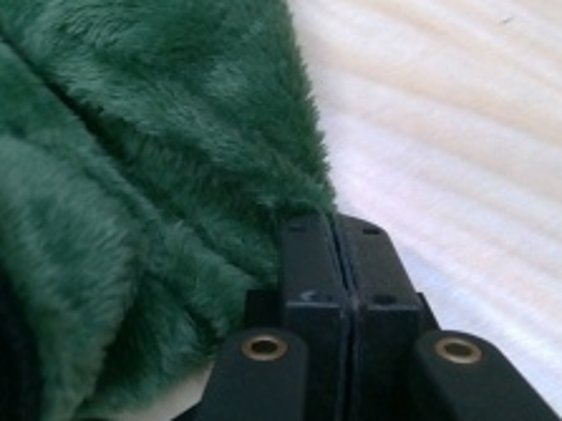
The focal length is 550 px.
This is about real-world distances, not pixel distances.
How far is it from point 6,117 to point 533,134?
0.11 metres

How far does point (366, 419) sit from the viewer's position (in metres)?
0.07

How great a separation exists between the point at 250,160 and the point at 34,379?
47 millimetres

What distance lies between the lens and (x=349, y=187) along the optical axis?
12.6 cm

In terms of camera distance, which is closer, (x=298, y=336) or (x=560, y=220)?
(x=298, y=336)

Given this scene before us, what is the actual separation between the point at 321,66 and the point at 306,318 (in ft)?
0.27

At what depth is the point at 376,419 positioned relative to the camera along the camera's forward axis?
0.07 meters

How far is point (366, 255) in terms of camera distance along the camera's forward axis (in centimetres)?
8.6

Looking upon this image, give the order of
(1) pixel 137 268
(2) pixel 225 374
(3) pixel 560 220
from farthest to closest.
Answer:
(3) pixel 560 220, (1) pixel 137 268, (2) pixel 225 374

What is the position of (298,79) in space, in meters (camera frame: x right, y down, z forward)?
(0.003, -0.024, 0.101)

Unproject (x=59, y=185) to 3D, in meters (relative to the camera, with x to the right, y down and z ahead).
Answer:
(-0.034, -0.004, 0.083)

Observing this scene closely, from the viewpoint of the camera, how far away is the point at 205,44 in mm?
97

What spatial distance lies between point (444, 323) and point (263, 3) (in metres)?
0.07

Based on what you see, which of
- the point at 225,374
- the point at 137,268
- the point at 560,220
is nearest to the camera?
the point at 225,374

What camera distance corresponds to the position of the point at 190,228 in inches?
3.75

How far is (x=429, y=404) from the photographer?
0.206ft

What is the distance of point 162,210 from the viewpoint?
0.314 feet

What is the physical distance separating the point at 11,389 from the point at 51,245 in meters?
0.02

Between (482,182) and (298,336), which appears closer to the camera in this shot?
(298,336)

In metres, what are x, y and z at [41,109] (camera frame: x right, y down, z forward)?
(-0.041, -0.017, 0.094)

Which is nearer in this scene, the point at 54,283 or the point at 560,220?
the point at 54,283

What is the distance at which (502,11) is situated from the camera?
0.479 feet

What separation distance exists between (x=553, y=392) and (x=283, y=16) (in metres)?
0.09
